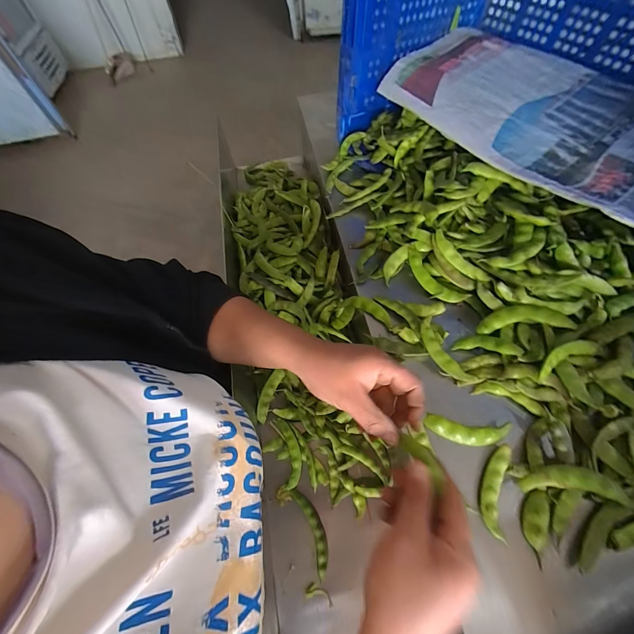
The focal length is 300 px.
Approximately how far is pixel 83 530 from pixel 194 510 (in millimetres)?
62

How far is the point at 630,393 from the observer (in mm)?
312

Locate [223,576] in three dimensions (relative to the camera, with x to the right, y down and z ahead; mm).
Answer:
(-61, 171, 193)

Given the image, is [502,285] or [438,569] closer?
[438,569]

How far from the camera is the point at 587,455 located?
30.5 centimetres

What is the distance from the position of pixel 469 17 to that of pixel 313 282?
0.532m

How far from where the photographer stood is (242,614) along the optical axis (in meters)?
0.191

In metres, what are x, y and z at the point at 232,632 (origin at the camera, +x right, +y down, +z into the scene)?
(-0.052, 0.196, 0.180)

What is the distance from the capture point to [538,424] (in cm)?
32.5

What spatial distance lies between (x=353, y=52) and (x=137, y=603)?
0.664m

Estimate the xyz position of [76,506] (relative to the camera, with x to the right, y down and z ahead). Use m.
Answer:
(-0.120, 0.095, 0.149)

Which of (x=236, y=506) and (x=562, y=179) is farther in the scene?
(x=562, y=179)

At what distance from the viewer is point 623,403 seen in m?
0.312

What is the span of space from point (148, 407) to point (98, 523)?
0.073 meters

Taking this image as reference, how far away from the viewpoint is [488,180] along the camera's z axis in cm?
42.3

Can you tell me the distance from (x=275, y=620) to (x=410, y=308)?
0.448m

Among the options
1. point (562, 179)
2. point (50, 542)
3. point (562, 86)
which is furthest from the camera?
point (562, 86)

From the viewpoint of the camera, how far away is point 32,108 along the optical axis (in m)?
1.850

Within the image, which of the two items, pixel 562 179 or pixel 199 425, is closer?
pixel 199 425

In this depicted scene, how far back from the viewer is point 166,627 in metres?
0.163

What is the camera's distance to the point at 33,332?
0.192 meters

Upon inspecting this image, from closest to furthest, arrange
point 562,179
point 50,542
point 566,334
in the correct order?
point 50,542 → point 566,334 → point 562,179

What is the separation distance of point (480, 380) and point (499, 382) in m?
0.020
